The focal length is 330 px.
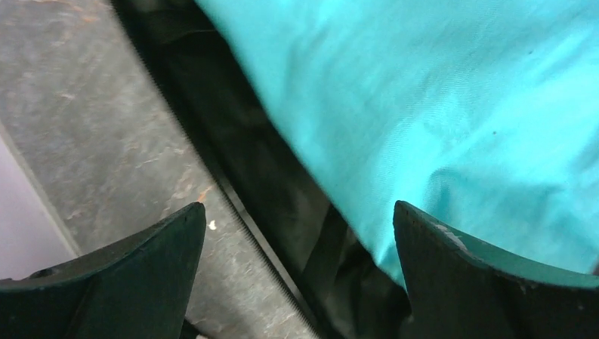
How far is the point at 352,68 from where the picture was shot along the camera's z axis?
0.582 ft

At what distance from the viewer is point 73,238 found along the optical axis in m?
0.400

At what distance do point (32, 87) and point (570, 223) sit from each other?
1.615ft

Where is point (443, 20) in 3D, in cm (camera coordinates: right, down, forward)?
(7.3, -7.5, 16.2)

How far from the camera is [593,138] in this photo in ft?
0.517

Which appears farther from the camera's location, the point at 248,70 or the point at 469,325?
the point at 248,70

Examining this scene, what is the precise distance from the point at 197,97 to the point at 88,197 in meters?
0.257

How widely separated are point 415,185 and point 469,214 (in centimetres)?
3.3

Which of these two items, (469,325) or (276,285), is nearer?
(469,325)

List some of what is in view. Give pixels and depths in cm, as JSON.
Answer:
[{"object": "teal cloth", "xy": [445, 90], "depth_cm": 16.6}]

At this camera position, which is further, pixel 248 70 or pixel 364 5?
pixel 248 70

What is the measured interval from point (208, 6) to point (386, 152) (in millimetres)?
134

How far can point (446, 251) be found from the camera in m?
0.092

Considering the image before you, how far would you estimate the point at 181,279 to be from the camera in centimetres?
12.0

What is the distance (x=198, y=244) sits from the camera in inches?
5.54

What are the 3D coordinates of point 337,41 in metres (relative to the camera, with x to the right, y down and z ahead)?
(0.021, -0.070, 0.176)

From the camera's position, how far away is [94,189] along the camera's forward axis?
37.4 cm

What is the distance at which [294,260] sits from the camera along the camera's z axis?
8.84 inches
